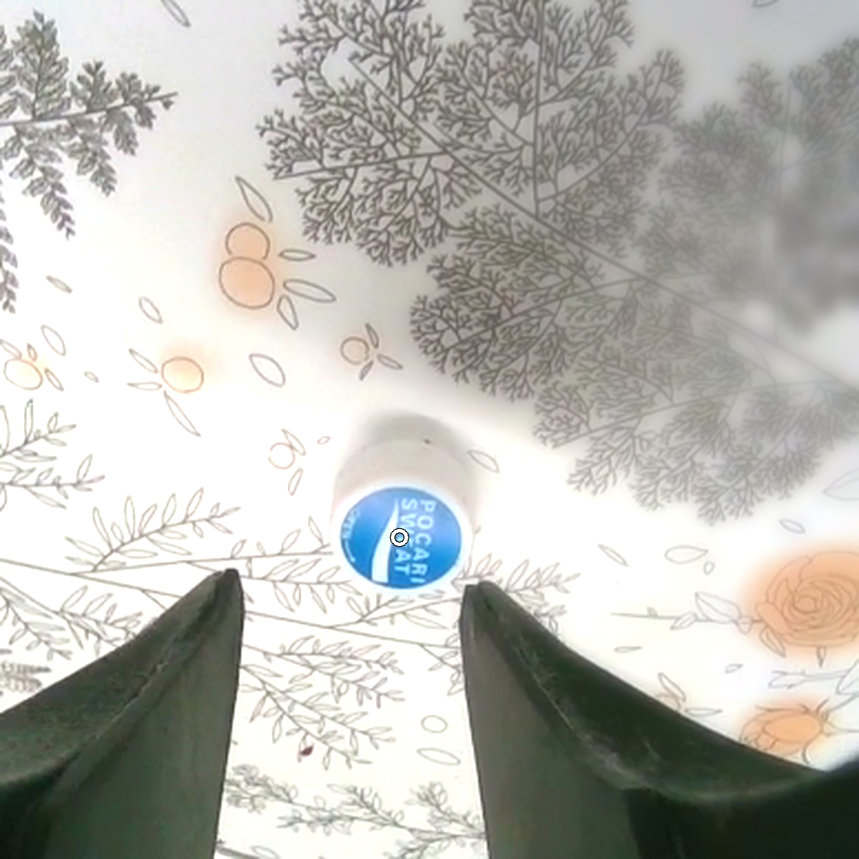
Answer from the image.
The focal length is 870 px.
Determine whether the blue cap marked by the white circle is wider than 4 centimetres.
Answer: no
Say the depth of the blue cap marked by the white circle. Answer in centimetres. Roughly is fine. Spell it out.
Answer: seventeen centimetres
